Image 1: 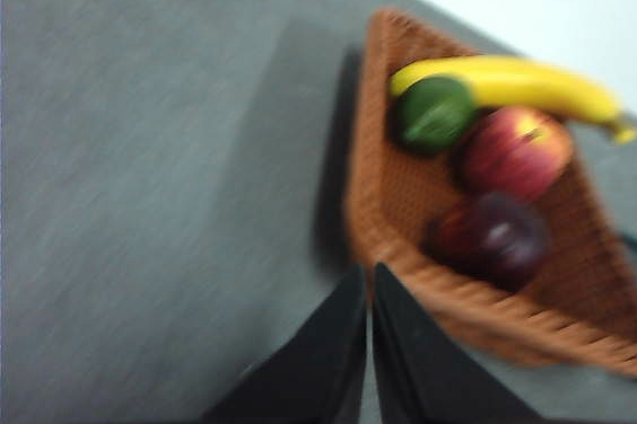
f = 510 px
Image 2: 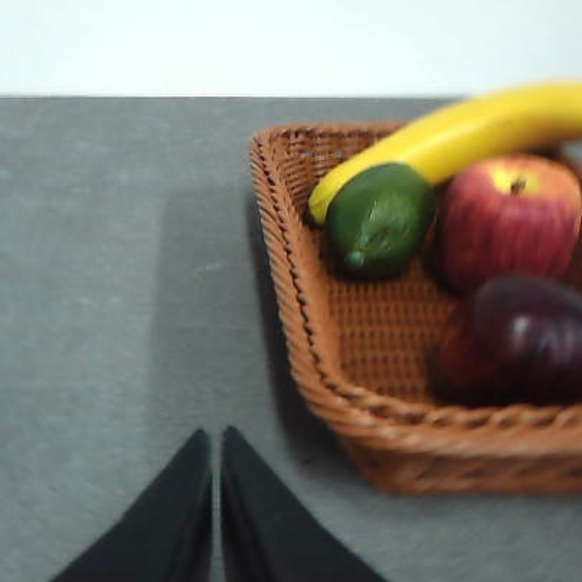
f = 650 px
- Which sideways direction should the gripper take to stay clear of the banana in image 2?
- Left.
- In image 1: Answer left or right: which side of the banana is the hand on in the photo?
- Left.
